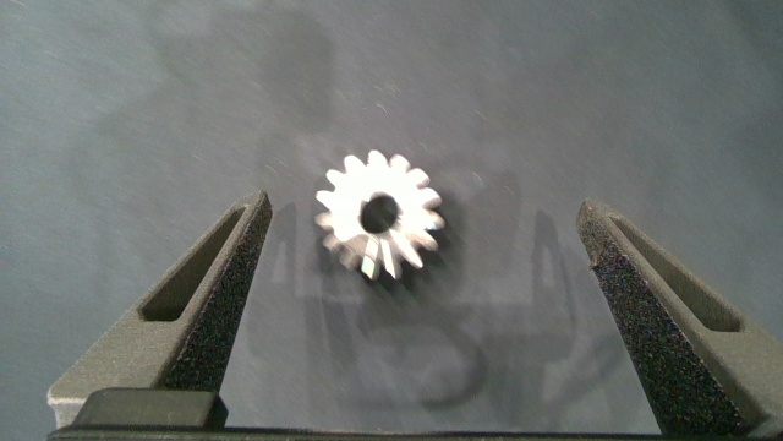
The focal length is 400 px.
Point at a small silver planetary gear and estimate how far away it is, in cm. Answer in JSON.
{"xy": [379, 219], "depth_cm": 14.5}
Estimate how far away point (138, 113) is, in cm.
15.6
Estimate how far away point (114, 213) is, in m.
0.16
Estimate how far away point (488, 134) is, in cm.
16.4
